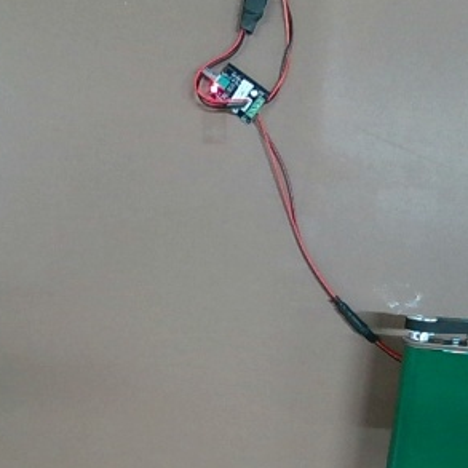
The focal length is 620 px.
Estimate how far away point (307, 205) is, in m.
0.599
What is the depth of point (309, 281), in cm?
60.7
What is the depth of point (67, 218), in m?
0.596
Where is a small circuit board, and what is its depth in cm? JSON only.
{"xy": [235, 85], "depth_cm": 57.3}
